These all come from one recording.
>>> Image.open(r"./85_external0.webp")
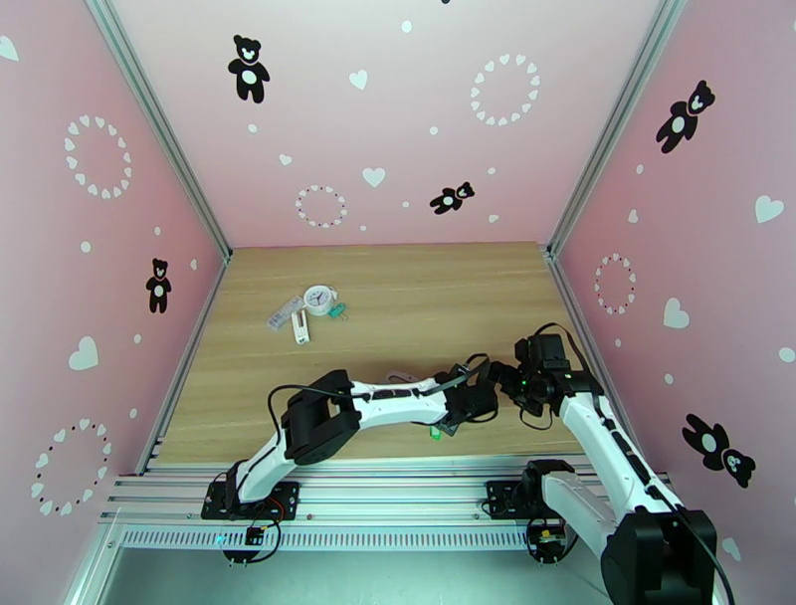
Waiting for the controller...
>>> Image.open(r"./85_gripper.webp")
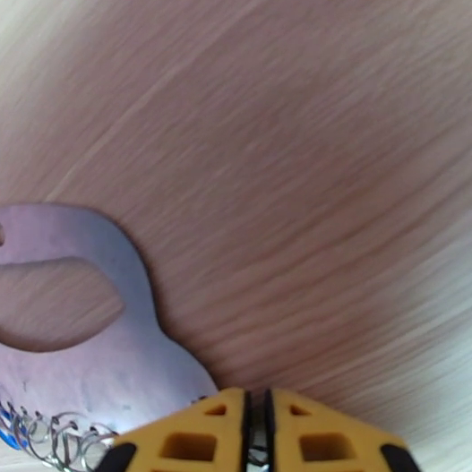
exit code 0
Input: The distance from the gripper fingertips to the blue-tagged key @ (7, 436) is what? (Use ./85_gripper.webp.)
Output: The gap is 135 mm.
